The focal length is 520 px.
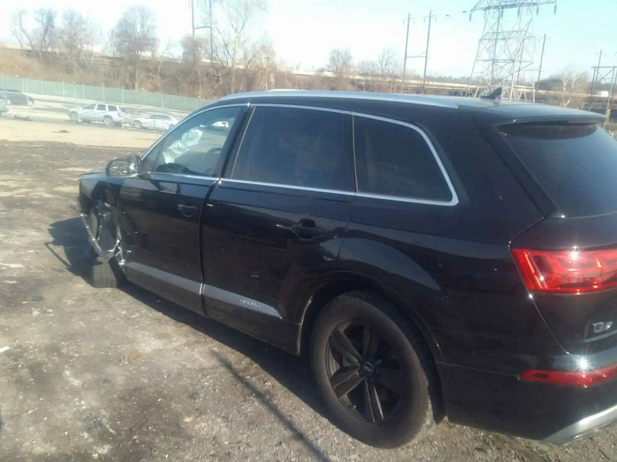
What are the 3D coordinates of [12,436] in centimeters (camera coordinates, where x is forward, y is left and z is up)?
(297, 164, -114)

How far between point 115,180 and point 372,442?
322cm

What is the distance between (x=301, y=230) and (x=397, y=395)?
107 centimetres

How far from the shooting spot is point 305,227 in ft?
9.97

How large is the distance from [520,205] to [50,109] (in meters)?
46.8

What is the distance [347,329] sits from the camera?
9.70 ft

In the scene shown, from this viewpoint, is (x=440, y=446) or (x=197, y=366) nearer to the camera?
(x=440, y=446)

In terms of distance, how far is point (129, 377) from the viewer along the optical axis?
3.63 metres

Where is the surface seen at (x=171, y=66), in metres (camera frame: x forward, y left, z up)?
(69.42, 17.85, 21.59)

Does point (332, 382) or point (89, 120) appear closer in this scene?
point (332, 382)

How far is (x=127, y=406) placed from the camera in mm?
3279

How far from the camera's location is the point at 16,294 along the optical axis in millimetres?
4987

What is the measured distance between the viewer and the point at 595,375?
220cm

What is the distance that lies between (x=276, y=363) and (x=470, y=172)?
7.06ft

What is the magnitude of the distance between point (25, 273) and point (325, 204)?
4.01 m

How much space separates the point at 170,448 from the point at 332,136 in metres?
2.00

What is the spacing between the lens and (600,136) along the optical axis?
293 cm

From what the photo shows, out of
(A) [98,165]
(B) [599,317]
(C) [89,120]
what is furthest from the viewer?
(C) [89,120]

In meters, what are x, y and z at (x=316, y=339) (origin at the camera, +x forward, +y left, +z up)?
(3.10, -0.05, -0.65)

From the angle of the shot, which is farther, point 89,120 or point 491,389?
point 89,120

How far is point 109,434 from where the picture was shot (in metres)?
3.01

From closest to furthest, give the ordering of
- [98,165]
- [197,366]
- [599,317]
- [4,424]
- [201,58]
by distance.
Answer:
[599,317], [4,424], [197,366], [98,165], [201,58]

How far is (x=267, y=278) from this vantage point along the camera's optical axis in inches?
131
